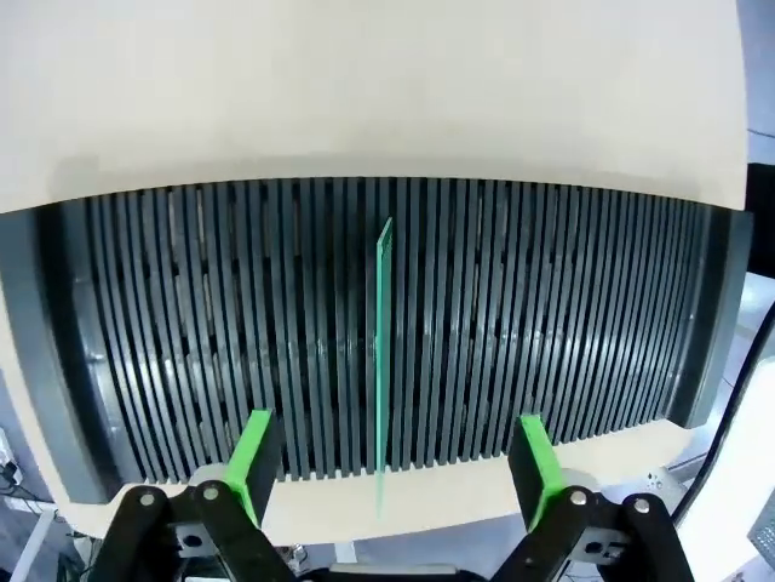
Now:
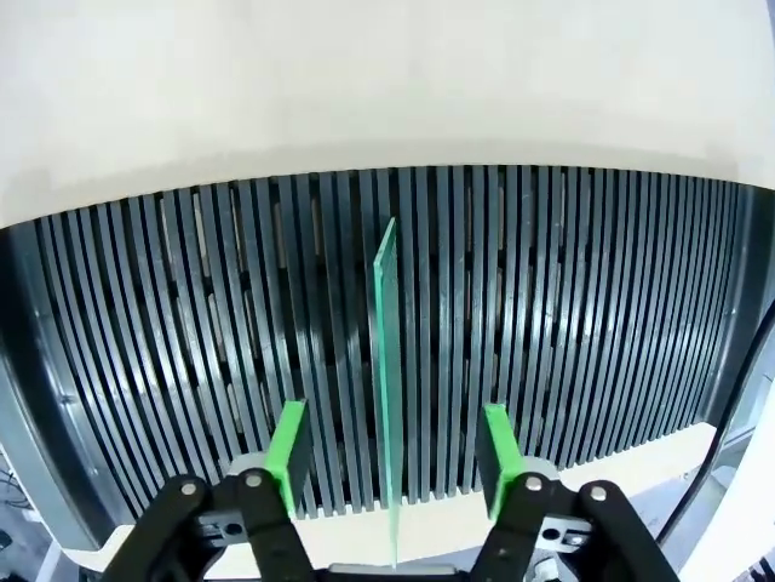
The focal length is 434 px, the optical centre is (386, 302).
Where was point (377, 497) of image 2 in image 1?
[363, 464]
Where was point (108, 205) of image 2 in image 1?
[154, 190]
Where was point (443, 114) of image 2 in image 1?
[436, 136]
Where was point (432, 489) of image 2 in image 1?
[413, 459]
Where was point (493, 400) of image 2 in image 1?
[467, 382]
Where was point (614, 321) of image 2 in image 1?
[576, 318]
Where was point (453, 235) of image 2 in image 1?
[438, 236]
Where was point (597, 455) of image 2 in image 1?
[562, 440]
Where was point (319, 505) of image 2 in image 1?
[312, 468]
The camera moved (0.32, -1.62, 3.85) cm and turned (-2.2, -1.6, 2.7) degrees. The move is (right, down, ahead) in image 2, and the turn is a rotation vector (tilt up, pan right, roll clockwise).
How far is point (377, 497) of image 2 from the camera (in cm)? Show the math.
Match in image 1: (363, 464)
Lens distortion: too large to triangulate
Estimated depth: about 22.8 cm
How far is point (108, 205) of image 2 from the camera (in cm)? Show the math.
Match in image 1: (154, 190)
Lens distortion: too large to triangulate
Estimated depth: about 15.1 cm
